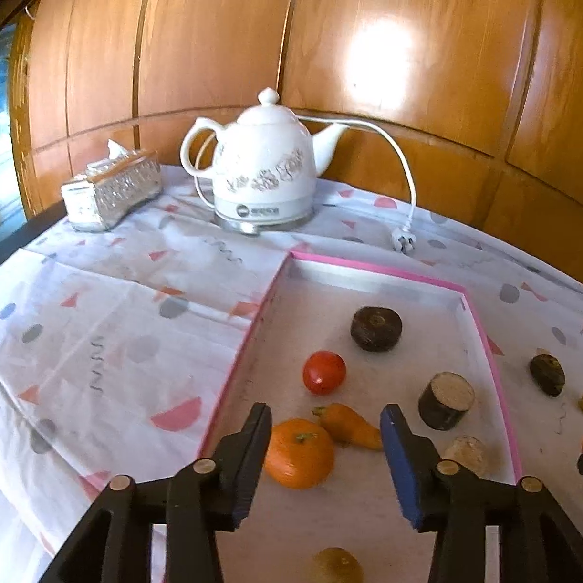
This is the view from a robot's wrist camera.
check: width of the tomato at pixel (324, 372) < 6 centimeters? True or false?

true

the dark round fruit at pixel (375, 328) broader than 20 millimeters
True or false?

true

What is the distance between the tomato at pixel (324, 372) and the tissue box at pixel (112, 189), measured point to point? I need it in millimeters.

444 millimeters

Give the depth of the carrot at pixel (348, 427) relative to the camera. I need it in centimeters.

16.6 centimeters

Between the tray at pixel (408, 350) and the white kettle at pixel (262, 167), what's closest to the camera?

the tray

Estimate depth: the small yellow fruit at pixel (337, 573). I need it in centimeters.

10.1 centimeters

